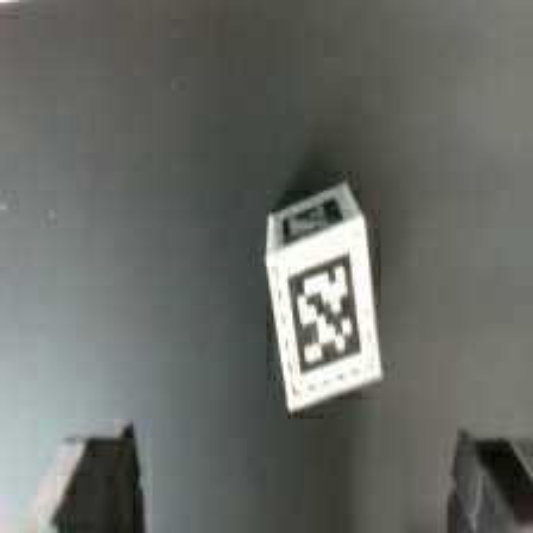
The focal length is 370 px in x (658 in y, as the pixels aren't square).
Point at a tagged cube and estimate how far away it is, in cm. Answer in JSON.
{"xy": [317, 246], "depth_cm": 11.4}
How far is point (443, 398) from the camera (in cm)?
15.5
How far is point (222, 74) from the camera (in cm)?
13.6
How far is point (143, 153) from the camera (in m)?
0.141
